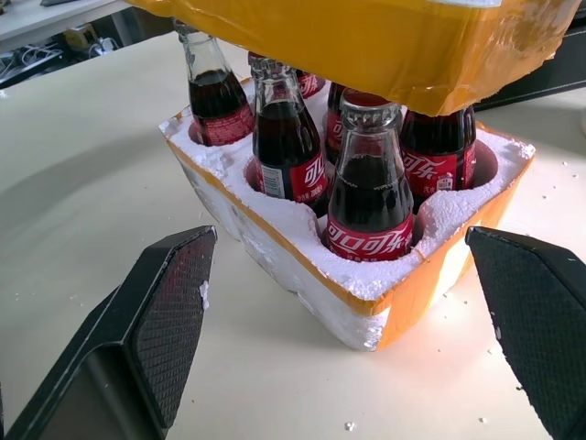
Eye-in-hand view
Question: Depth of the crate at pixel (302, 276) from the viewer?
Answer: 239 millimeters.

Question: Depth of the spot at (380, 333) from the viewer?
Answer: 227 millimeters.

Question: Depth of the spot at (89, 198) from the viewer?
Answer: 425 millimeters.

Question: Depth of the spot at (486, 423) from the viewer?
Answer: 224 millimeters.

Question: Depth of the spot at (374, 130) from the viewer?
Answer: 165 millimeters.

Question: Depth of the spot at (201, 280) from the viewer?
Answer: 90 millimeters.

